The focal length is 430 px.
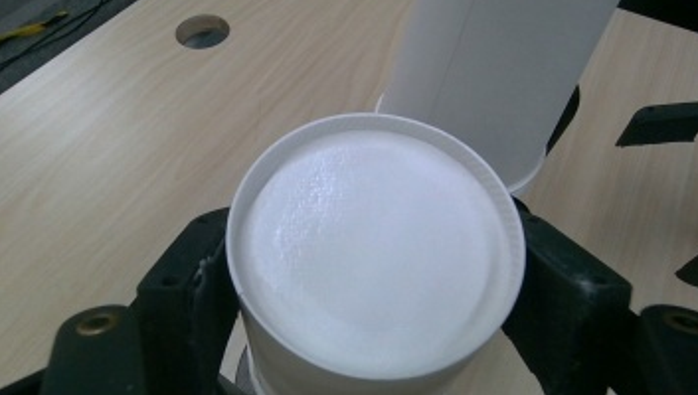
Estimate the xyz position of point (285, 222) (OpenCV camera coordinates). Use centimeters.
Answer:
(-1.2, 0.5, 8.0)

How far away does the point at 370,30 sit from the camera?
401 mm

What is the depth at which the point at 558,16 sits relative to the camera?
0.383 feet

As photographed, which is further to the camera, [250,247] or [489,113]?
[489,113]

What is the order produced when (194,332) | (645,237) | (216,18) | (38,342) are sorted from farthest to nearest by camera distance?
(216,18) > (645,237) > (38,342) > (194,332)

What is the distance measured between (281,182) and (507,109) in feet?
0.29

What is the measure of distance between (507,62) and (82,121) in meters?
0.32

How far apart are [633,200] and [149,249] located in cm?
33.3

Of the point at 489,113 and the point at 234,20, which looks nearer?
the point at 489,113

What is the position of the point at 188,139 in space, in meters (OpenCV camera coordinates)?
(-0.121, -0.044, 0.319)

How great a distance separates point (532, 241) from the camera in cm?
8.5

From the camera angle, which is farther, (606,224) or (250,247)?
(606,224)

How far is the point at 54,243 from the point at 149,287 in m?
0.25

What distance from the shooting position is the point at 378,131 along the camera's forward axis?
0.299 feet

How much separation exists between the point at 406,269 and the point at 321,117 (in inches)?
10.78

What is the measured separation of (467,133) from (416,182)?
0.07 meters

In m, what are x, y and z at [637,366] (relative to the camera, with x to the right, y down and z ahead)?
(0.044, 0.026, 0.067)

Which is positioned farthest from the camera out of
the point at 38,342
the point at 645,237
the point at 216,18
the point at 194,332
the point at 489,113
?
the point at 216,18

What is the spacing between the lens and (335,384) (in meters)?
0.07

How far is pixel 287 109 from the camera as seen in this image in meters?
0.34

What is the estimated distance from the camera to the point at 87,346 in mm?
58

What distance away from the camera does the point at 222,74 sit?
1.178 feet

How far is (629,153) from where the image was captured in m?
0.34
